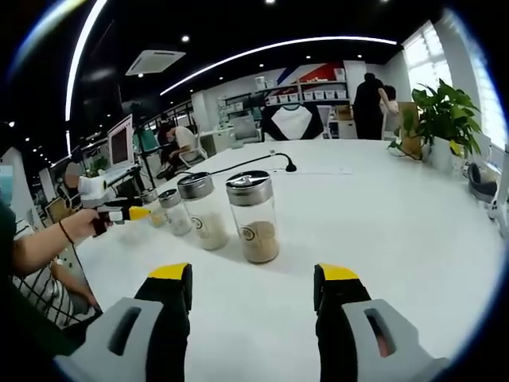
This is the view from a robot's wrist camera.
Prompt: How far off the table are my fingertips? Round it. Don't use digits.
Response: eight centimetres

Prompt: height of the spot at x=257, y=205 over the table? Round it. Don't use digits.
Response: ten centimetres

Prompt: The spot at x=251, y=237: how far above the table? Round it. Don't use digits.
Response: five centimetres

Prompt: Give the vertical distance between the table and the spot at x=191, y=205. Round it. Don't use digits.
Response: nine centimetres

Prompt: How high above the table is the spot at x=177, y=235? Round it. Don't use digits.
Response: zero centimetres

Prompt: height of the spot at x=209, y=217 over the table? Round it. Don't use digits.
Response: six centimetres

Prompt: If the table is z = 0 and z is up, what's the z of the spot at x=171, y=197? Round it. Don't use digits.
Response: eight centimetres

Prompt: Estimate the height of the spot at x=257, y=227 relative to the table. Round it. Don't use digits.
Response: seven centimetres

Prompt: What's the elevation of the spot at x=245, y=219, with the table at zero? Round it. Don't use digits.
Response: eight centimetres

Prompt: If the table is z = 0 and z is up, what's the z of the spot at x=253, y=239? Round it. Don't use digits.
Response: five centimetres

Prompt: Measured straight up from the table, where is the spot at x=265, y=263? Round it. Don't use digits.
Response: zero centimetres

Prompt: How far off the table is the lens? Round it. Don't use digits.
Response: nineteen centimetres

